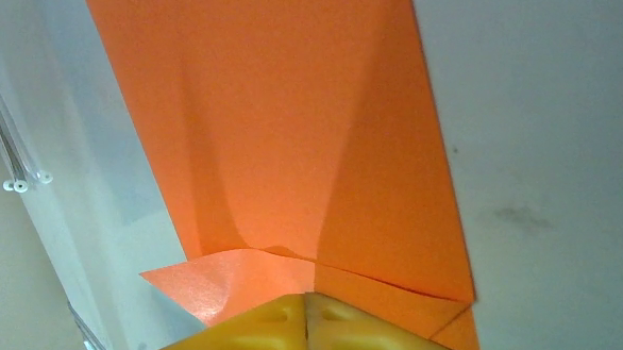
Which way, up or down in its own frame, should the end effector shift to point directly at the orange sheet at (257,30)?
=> Up
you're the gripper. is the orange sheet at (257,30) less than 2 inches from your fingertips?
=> No
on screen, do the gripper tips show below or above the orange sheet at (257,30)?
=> Below
